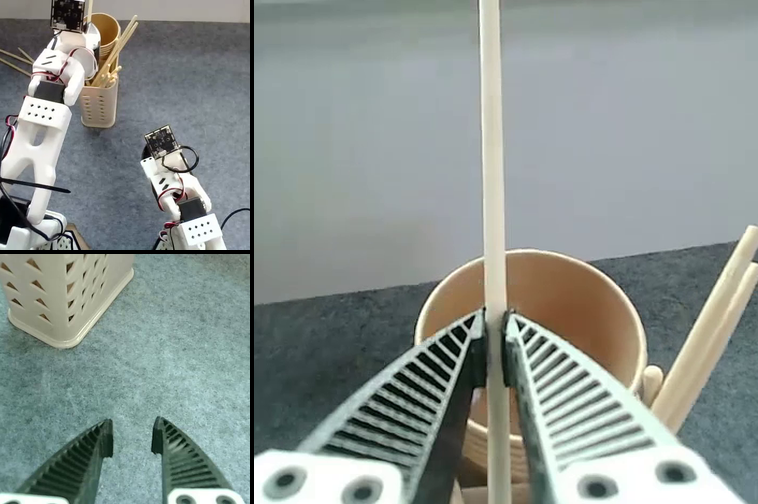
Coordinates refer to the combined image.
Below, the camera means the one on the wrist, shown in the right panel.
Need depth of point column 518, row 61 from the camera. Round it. Roughly 12in.
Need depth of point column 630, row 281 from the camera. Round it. Roughly 17in.
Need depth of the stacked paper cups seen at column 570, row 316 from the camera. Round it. Roughly 8in.
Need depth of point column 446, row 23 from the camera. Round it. Roughly 11in.
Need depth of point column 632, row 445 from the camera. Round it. Roughly 3in.
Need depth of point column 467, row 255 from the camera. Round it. Roughly 16in.
